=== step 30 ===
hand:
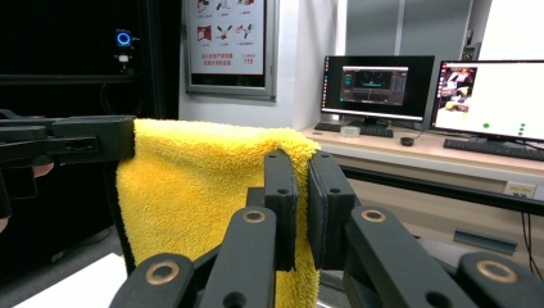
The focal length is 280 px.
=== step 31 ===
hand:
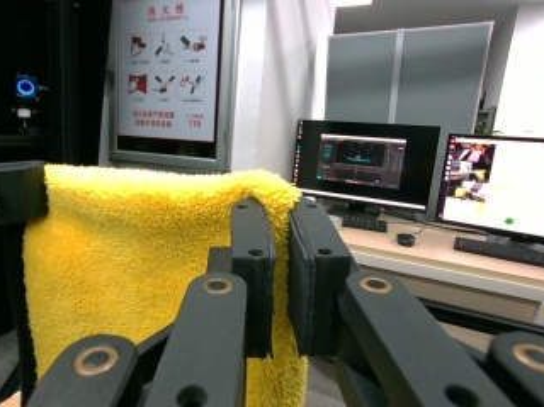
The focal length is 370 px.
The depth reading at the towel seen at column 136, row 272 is 0.14 m.
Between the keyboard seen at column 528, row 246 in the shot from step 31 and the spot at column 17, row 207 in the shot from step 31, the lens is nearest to the spot at column 17, row 207 in the shot from step 31.
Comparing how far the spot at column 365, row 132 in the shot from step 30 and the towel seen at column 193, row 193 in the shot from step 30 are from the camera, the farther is the spot at column 365, row 132 in the shot from step 30.
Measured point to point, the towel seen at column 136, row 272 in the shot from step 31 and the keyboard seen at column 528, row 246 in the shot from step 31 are 1.62 m apart.
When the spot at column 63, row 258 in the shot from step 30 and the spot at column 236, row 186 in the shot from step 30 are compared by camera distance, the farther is the spot at column 63, row 258 in the shot from step 30.
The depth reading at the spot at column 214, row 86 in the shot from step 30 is 1.69 m.
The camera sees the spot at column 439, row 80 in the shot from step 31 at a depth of 1.72 m.
